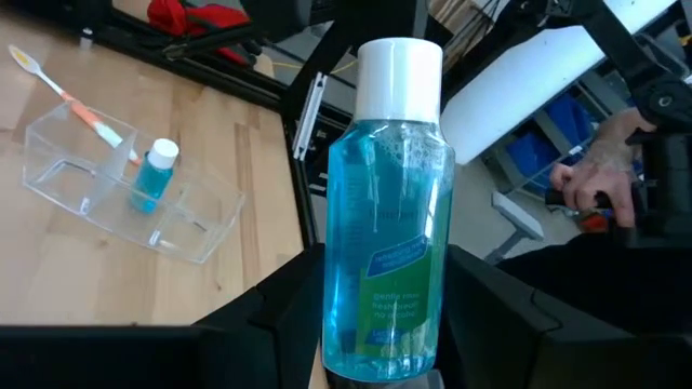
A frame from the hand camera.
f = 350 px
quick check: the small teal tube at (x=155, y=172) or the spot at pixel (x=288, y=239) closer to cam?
Closer: the small teal tube at (x=155, y=172)
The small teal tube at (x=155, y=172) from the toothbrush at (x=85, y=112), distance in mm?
Somewhere around 157 millimeters.
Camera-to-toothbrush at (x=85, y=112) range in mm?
The depth is 409 millimeters.
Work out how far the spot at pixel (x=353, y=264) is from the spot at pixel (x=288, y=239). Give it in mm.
About 411 millimeters.
